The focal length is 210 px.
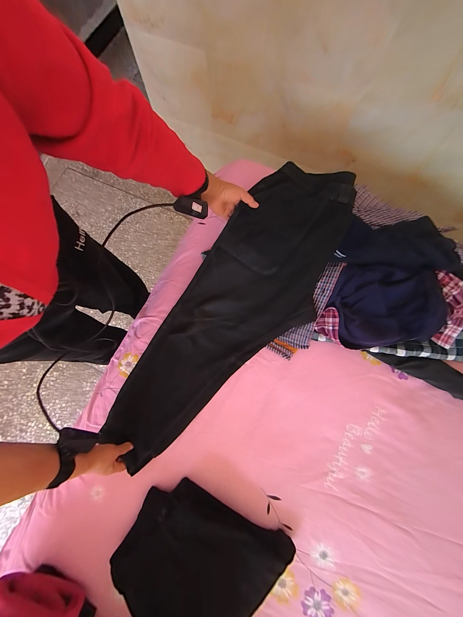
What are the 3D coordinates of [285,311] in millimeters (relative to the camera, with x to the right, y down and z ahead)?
(143, 8, 559)

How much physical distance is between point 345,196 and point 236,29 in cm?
67.8

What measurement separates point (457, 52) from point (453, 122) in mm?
162

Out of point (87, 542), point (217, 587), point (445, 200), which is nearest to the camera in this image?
point (217, 587)

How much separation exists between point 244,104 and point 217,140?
251 mm

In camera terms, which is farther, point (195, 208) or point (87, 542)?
point (87, 542)

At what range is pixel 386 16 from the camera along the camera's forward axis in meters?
0.549

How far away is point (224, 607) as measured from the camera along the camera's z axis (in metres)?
0.432

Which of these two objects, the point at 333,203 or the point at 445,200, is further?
the point at 445,200

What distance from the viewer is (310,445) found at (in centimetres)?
55.1

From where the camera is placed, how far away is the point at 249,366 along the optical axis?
0.605 m

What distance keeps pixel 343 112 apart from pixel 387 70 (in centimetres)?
14.5

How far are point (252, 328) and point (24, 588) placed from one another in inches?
29.43

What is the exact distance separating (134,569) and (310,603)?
0.405 metres

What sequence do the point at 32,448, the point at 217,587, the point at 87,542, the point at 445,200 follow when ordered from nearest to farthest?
the point at 32,448
the point at 217,587
the point at 87,542
the point at 445,200

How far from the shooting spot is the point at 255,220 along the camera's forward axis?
1.785ft

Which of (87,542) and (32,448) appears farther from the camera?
(87,542)

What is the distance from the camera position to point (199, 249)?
2.218 ft

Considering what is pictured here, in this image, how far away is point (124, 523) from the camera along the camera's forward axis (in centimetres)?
51.4

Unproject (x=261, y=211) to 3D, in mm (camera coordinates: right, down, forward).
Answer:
(76, -245, 540)

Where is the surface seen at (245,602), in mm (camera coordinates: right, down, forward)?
(28, 604, 437)

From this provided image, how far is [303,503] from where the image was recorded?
1.708 feet

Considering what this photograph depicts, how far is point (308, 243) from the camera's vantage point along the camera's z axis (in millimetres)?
538
